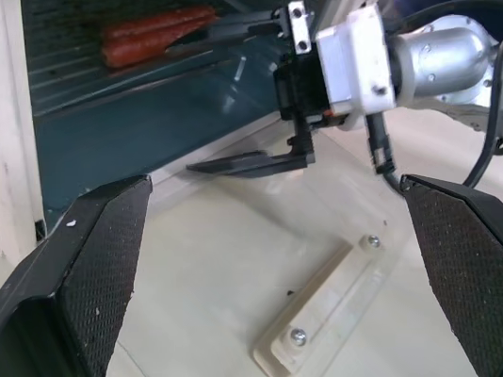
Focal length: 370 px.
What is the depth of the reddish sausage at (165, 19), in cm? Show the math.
Real size ≈ 9.0 cm
Opposite edges: (104, 35), (213, 8)
Size in pixels = √((213 − 104)² + (35 − 8)²) = 112 px
Depth = focal length × real size ÷ size in pixels = 370 × 9.0 ÷ 112 = 29.7 cm
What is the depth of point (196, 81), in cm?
37.5
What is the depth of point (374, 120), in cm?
21.4
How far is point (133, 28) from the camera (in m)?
0.278
